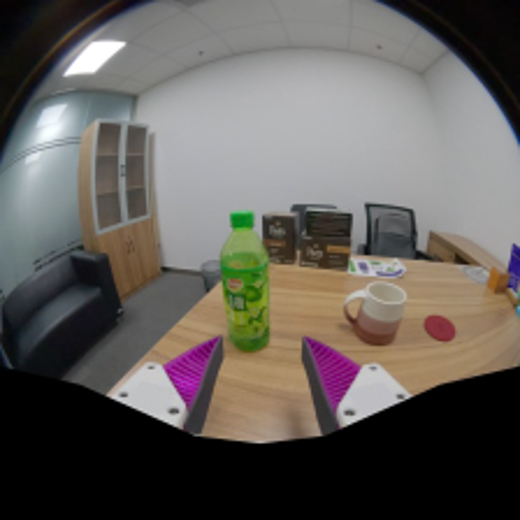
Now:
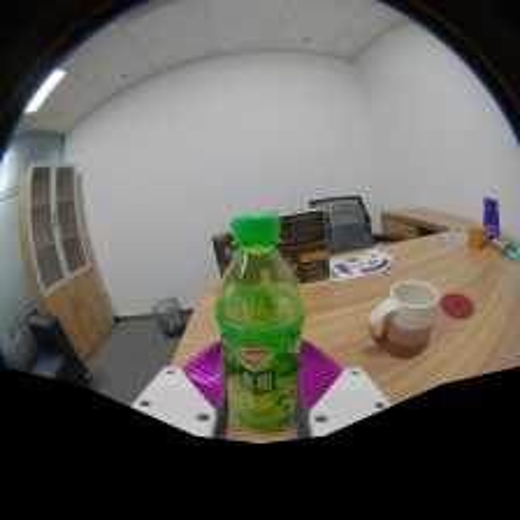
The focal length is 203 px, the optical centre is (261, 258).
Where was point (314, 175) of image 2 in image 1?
[376, 179]
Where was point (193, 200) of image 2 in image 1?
[261, 178]
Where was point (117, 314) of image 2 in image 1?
[166, 264]
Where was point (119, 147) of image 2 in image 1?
[195, 116]
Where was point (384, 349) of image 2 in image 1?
[354, 330]
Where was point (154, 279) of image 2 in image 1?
[210, 241]
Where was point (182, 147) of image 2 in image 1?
[257, 128]
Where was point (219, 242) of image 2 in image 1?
[266, 220]
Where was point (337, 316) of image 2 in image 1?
[335, 298]
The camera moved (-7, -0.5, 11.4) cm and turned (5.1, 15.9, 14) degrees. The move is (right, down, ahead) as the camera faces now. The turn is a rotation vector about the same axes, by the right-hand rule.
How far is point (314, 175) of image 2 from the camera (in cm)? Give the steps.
In image 1: (376, 179)
Lens distortion: too large to triangulate
Depth by eye: about 155.8 cm
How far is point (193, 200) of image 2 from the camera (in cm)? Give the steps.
In image 1: (261, 178)
Lens distortion: small
Without the rotation = (261, 178) rotated by (-5.1, -15.9, -14) degrees = (187, 204)
Disparity in x = 187 - 193 = -6 px, too small to triangulate
Depth by eye: about 156.7 cm
